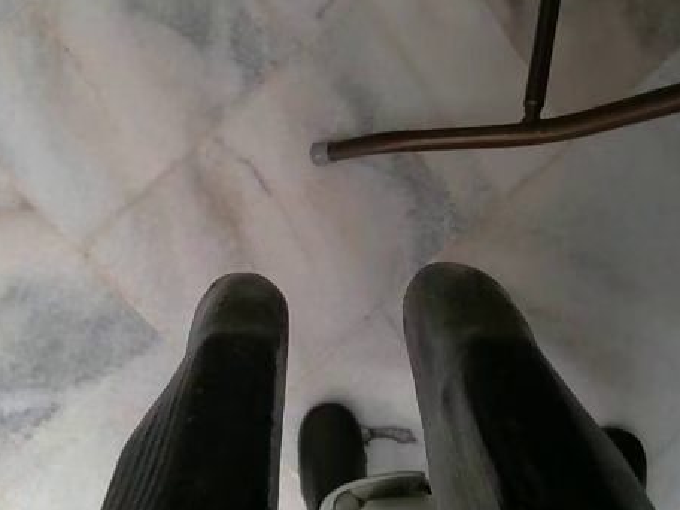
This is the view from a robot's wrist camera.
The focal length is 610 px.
How far would I have to move to get from the surface at (x=400, y=236) to the surface at (x=455, y=240) in a straight line?
Options: 3cm | 6cm | 1cm | 13cm
=> 6cm
I want to know how far the surface at (x=400, y=236) is from the camera.
Options: 99cm | 69cm | 141cm | 202cm
=> 69cm
Taking depth into account, what's the distance between the surface at (x=545, y=307) and the surface at (x=318, y=43)?
Options: 28cm | 40cm
=> 40cm
Give the 3D distance separating the surface at (x=428, y=35) and the surface at (x=284, y=225).
Options: 28cm | 44cm
=> 28cm
